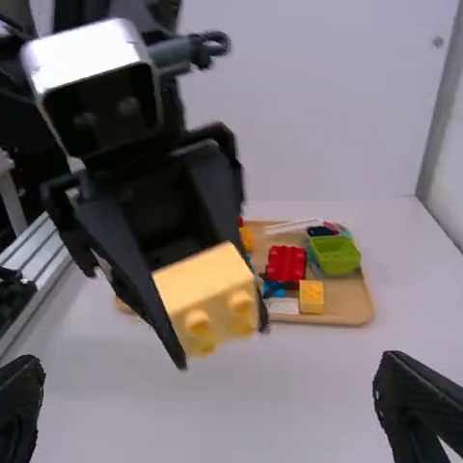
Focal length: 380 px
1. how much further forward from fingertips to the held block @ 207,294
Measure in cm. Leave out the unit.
3.3
